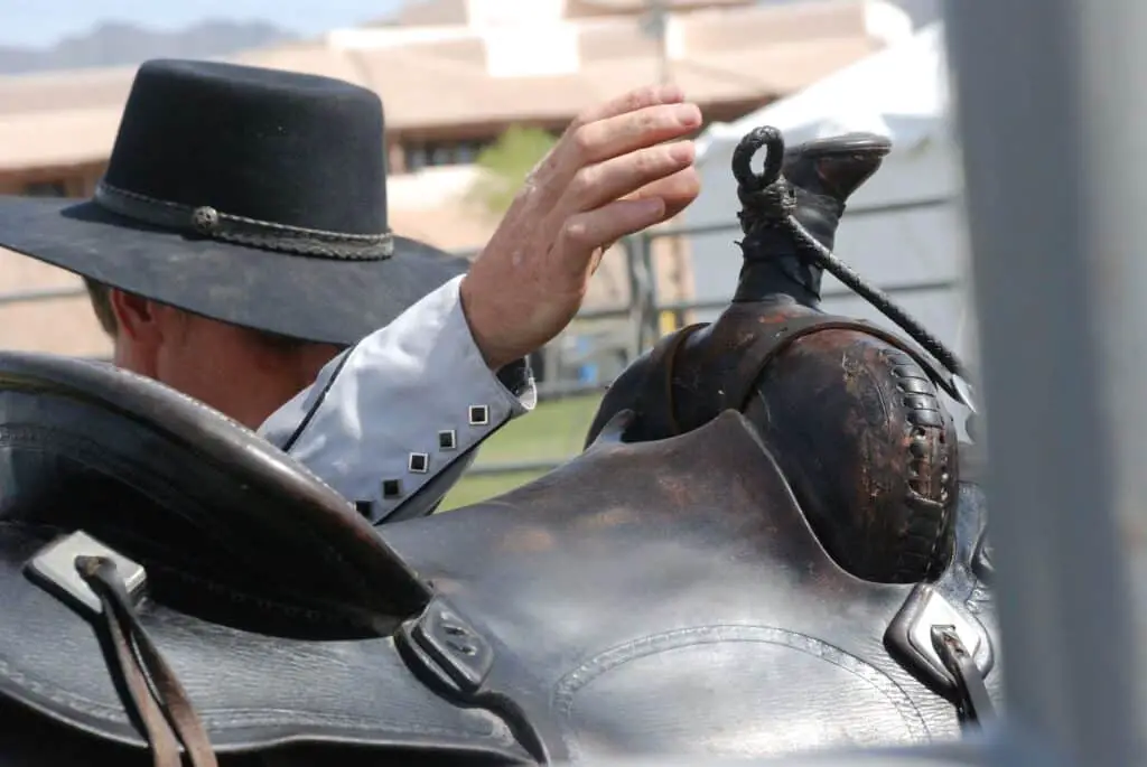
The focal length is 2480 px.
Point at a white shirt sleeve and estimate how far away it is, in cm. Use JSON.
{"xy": [399, 408], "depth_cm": 146.4}
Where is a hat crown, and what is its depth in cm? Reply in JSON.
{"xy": [253, 145], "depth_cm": 177.2}
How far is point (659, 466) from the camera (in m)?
1.226
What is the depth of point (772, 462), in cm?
121.2
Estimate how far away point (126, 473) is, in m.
1.050
